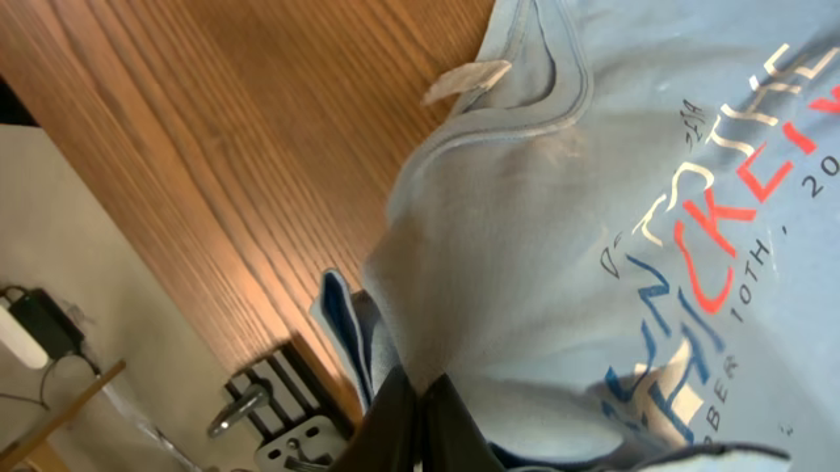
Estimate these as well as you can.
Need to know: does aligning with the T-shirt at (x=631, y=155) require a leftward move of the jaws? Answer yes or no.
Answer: No
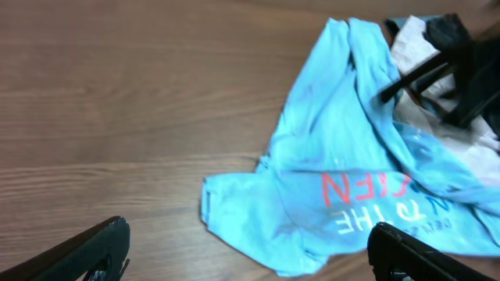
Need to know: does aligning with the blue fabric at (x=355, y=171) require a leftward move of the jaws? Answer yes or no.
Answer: No
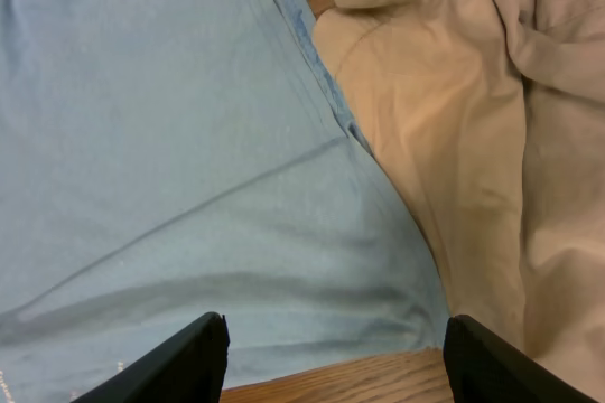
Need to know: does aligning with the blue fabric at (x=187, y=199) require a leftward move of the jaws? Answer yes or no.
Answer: Yes
